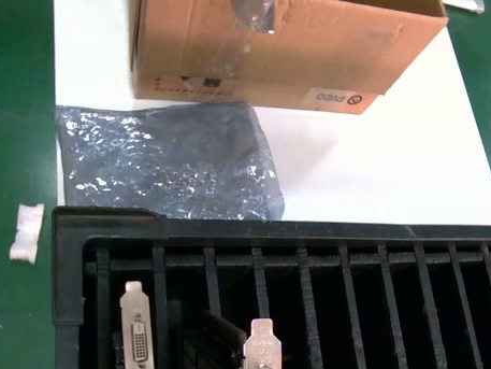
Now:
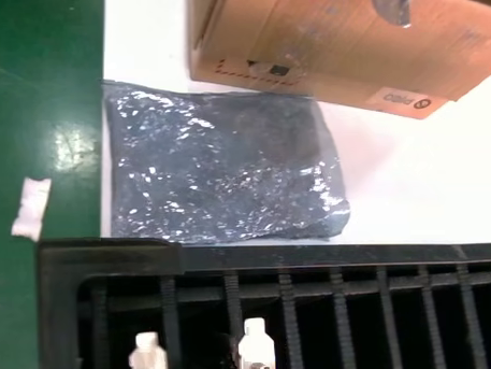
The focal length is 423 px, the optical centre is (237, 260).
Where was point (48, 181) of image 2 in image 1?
[41, 206]
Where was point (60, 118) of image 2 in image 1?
[50, 147]
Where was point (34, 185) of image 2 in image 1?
[29, 211]
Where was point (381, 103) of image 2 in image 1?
[316, 103]
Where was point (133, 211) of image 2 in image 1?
hidden
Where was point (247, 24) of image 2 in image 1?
[169, 45]
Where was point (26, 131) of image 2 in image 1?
[18, 162]
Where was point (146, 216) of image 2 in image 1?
hidden
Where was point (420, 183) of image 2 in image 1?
[360, 173]
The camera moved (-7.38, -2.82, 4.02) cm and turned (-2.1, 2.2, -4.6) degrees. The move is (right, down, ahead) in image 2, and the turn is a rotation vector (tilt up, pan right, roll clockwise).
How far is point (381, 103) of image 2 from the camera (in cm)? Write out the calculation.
In image 1: (316, 103)
Lens distortion: small
Corrected for the turn = (316, 103) rotated by (2.1, -2.2, 4.6) degrees = (313, 93)
Parallax in x = 313 − 381 = -68 px
Pixels from centre = 313 − 237 = 76 px
Depth = (focal length × move right − pixels from centre × move ahead) / parallax = (423 × (-7.38) − 76 × 4.02) / (-68) = (-3121.74 − 305.52) / (-68) = -3427.26 / (-68) = 50.4 cm
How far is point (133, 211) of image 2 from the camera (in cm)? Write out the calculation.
In image 1: hidden, so can't triangulate
Depth by eye ≈ 37.5 cm
